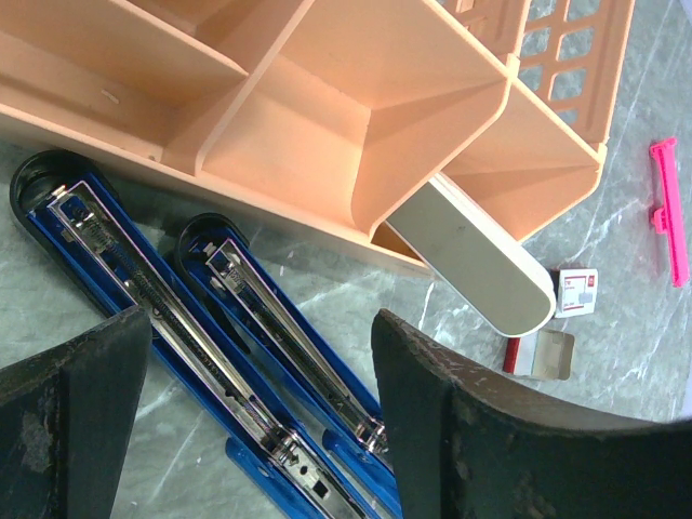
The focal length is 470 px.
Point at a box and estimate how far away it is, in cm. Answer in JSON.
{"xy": [576, 280], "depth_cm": 37.3}
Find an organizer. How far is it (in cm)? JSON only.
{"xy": [290, 108], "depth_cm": 18.0}
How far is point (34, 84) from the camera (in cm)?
14.2
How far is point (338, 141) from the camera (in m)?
0.195
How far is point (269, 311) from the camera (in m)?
0.192
